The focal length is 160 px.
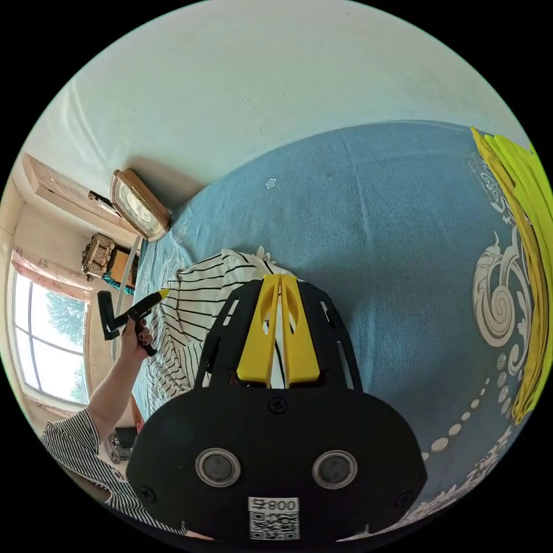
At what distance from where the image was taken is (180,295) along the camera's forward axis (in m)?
0.475

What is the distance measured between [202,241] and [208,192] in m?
0.267

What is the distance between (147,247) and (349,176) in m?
1.437

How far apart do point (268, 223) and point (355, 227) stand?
0.184m

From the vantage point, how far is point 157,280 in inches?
27.34

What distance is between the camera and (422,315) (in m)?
0.153

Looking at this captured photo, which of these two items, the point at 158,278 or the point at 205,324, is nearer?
the point at 205,324

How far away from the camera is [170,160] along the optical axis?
488mm

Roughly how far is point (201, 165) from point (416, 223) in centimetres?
73.5

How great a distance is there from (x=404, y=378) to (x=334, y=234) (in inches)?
9.22

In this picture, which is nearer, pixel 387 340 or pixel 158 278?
pixel 387 340

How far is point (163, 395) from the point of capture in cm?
41.5

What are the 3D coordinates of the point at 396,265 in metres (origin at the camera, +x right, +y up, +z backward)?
(0.160, 0.021, -0.186)

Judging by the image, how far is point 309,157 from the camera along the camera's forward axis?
31.6 centimetres

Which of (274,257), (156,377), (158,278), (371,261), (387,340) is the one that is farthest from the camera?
(158,278)

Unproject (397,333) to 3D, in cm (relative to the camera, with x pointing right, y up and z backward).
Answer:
(15.1, -6.8, -16.6)

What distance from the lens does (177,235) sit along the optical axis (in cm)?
65.9

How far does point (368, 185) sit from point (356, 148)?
0.390ft

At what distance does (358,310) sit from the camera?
20.2 cm

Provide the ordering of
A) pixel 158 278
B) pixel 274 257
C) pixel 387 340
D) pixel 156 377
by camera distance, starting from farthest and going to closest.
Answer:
pixel 158 278 → pixel 156 377 → pixel 274 257 → pixel 387 340

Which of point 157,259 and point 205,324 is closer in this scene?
point 205,324

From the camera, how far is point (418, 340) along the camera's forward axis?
0.484ft

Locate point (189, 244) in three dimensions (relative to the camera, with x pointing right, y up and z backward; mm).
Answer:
(-334, 134, -542)
